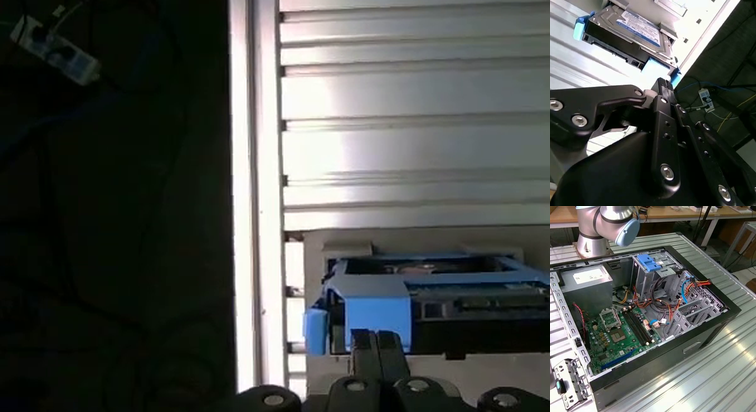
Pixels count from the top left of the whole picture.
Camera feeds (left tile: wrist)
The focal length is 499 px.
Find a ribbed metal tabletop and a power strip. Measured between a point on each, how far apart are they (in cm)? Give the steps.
Ribbed metal tabletop: at (478, 55), depth: about 35.7 cm
Power strip: at (55, 49), depth: about 121.1 cm
Gap in the image plane: about 82.4 cm
Depth gap = 121.1 - 35.7 = 85.4 cm
Distance = sqrt(gap in the image plane^2 + depth gap^2) = sqrt(82.4^2 + 85.4^2) = 118.7 cm
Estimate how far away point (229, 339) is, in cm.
118.7
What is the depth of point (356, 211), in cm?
35.7
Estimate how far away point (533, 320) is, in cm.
19.7
